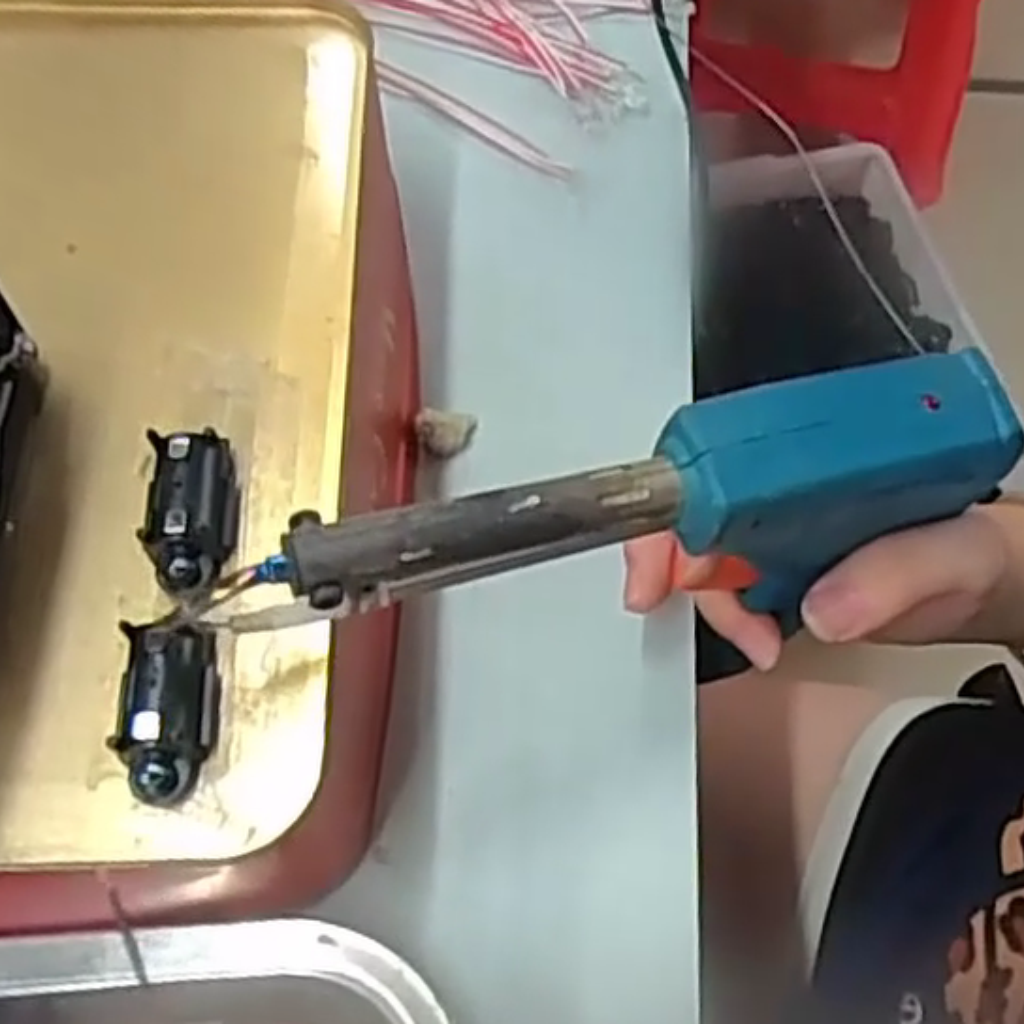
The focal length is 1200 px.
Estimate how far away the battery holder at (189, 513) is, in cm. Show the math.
Edge pixels: (191, 432), (186, 597)
Real span ≈ 3.6 cm
Span in the image = √((191 - 186)² + (597 - 432)²) = 165 px
Depth = focal length · real span / span in the image = 1200 · 3.6 / 165 = 26.2 cm
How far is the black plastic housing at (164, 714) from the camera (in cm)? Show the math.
Edge pixels: (179, 624), (160, 807)
Real span ≈ 3.6 cm
Span in the image = √((179 - 160)² + (807 - 624)²) = 184 px
Depth = focal length · real span / span in the image = 1200 · 3.6 / 184 = 23.5 cm
